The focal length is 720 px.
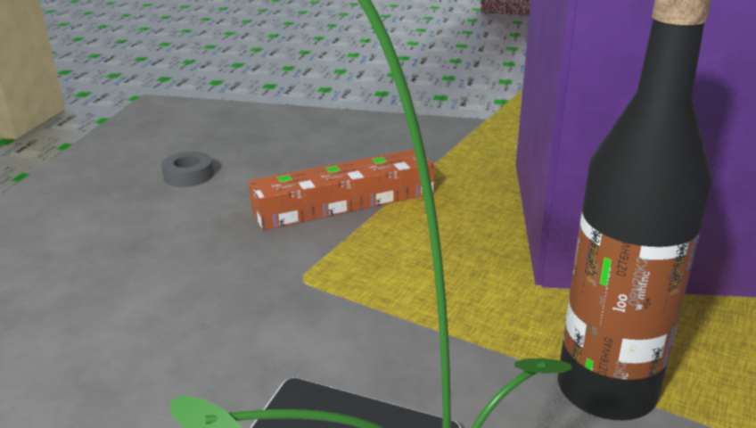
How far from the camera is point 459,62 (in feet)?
10.821

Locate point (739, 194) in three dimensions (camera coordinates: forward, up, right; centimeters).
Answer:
(61.0, 1.6, 30.5)

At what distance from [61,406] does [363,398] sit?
0.230 m

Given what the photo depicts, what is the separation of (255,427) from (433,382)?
142mm

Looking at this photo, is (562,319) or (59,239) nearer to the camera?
(562,319)

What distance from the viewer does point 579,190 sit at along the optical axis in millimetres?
622

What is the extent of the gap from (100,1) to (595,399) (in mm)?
4525

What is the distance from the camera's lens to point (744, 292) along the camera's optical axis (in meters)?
0.657

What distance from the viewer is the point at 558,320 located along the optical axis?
632mm

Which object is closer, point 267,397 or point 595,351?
point 595,351

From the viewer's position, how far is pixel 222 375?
1.888ft

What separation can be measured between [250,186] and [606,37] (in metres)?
0.403

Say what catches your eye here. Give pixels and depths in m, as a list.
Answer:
- box (335,189): 0.781 m

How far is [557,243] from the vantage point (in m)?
0.651

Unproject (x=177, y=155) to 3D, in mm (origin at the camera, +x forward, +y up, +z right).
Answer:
(892, 72, -247)

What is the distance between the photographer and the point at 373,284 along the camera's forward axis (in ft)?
2.236

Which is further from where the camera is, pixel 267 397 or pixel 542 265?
pixel 542 265

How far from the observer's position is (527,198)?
0.767 m
